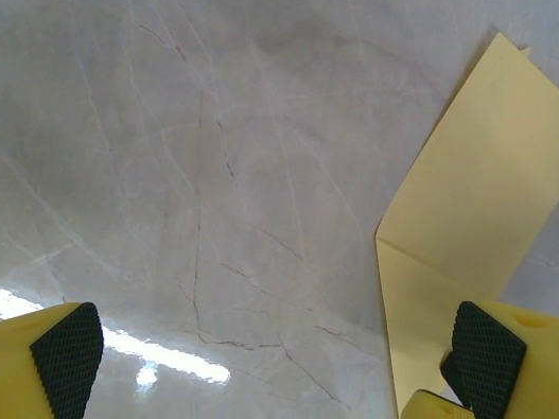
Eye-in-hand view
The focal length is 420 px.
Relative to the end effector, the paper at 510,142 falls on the right.
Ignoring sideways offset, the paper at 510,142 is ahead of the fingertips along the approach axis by 11.1 centimeters.
